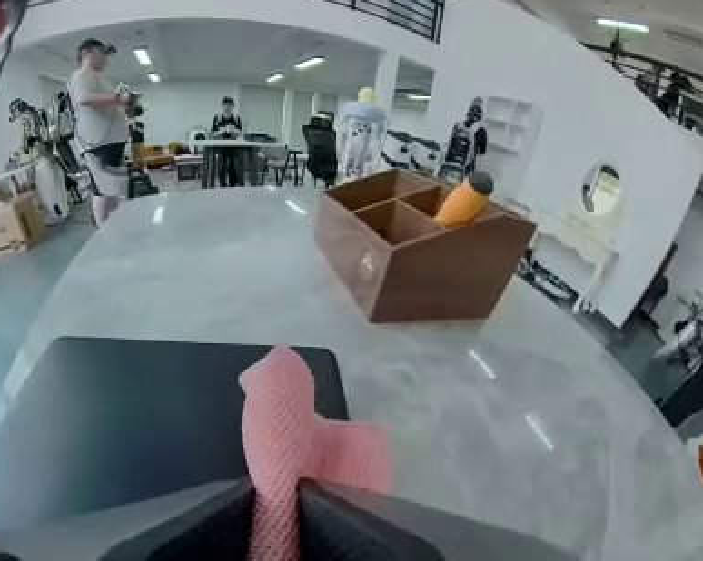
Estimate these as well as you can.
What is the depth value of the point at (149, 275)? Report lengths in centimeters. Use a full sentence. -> As far as I can tell, the point at (149, 275) is 25.2 cm from the camera.
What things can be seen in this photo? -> In view are a gripper, a cloth, a dark flat mat-like item, a box with compartments holding an orange object with a dark end, a shiny table, and people, chairs, shelves and a mirror in the background.
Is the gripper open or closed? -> Closed on a cloth.
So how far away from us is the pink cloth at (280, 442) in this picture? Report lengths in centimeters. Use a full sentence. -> Looking through the camera, the pink cloth at (280, 442) is about 9.0 cm away.
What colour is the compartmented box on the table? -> The compartmented box is brown.
